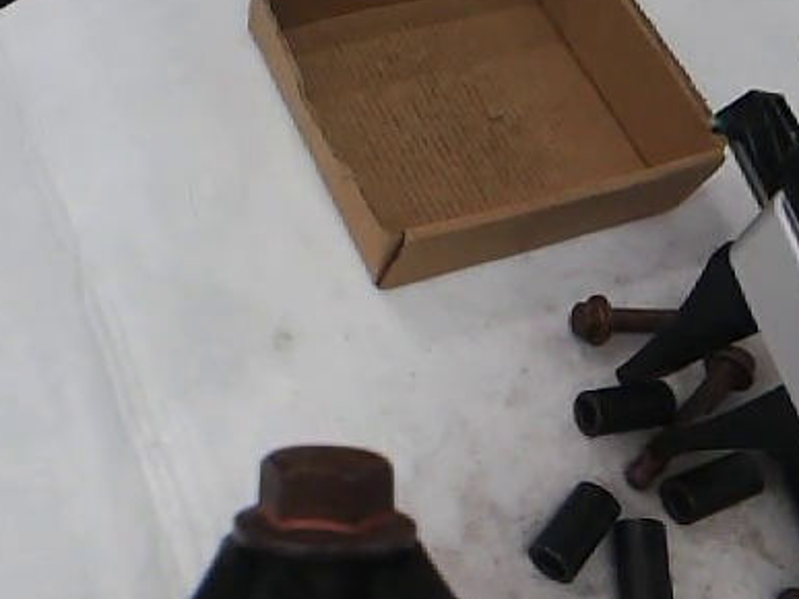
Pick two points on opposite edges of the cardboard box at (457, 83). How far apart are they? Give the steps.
True size ≈ 16.6 cm
Endpoints: (300, 128), (652, 28)
Size in the image = √((652 - 300)² + (128 - 28)²) = 366 px
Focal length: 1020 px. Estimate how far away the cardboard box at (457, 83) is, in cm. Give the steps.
Distance = focal length · true size / size in the image = 1020 · 16.6 / 366 = 46.3 cm
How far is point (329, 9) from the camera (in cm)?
47.1
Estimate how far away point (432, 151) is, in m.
0.447
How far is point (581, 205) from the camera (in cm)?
40.3
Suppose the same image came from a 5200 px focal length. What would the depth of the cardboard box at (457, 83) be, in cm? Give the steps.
Distance = focal length · true size / size in the image = 5200 · 16.6 / 366 = 235.8 cm
